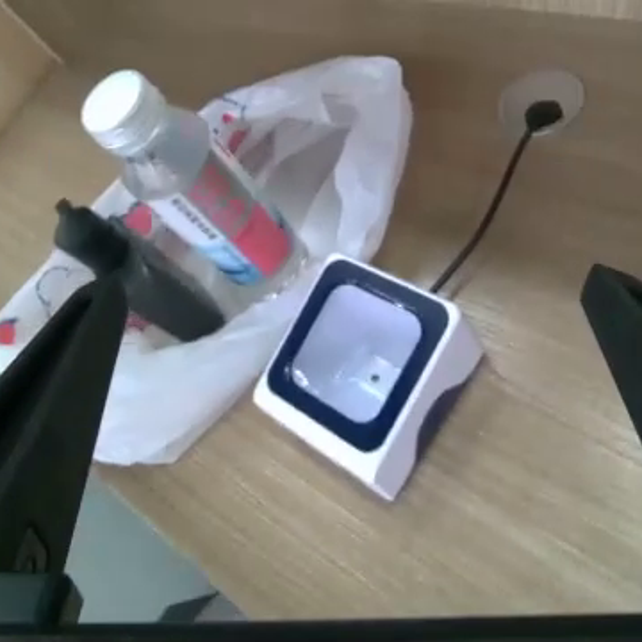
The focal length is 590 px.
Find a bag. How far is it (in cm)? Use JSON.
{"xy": [314, 125], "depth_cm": 45.3}
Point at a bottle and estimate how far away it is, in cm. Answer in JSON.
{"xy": [184, 175], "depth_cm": 31.7}
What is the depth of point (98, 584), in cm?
124.0
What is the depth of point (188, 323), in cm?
43.1
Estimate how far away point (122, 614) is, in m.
1.183
